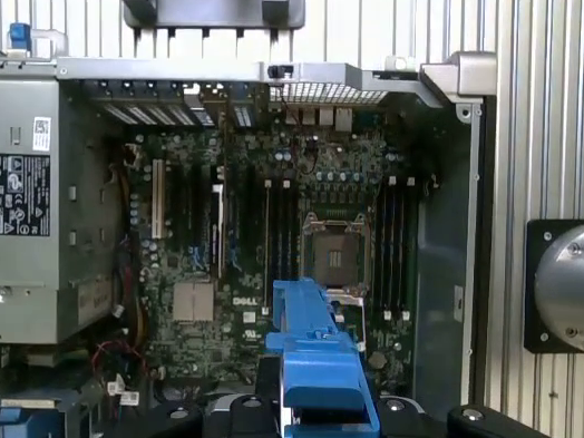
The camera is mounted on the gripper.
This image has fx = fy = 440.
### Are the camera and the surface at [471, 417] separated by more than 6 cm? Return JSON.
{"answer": true}

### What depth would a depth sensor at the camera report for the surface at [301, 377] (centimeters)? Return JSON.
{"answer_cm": 11}

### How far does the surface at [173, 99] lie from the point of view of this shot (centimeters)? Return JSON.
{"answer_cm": 38}

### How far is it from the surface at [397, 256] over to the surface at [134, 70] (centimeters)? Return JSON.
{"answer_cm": 33}

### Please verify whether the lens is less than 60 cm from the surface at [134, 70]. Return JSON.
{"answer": true}

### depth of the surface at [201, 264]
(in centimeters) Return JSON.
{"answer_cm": 49}

